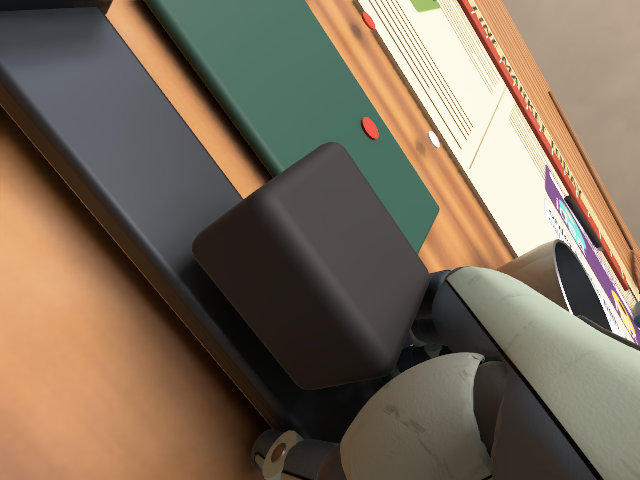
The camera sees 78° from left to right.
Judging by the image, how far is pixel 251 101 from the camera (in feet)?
0.607

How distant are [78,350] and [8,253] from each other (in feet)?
0.106

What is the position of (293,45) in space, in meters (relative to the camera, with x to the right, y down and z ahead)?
(-0.015, -0.113, 0.231)

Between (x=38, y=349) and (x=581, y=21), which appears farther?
(x=581, y=21)

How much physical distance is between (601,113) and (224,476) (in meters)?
2.690

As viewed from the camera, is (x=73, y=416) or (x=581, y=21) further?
(x=581, y=21)

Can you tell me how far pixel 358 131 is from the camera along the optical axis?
9.74 inches

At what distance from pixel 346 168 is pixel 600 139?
269.3 cm

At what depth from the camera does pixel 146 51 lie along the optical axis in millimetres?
168

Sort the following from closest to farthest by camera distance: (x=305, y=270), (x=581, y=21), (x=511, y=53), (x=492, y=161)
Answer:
(x=305, y=270)
(x=492, y=161)
(x=511, y=53)
(x=581, y=21)

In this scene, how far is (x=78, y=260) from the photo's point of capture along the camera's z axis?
119mm

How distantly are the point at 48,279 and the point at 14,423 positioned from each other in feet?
0.121

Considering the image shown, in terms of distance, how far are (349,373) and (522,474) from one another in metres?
0.046

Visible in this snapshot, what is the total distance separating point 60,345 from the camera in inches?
4.26

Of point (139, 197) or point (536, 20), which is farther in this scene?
point (536, 20)

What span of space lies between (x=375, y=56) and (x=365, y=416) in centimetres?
33.0

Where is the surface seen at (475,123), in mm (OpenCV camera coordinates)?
(187, -140, 476)

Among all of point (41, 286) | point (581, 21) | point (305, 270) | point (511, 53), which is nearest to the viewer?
point (305, 270)

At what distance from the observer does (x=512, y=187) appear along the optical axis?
0.487 metres

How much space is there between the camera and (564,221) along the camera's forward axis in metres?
0.636

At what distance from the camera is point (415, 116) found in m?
0.360

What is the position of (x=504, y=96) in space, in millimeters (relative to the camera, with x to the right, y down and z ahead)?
(312, -243, 671)

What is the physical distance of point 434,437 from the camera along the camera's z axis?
0.072 m
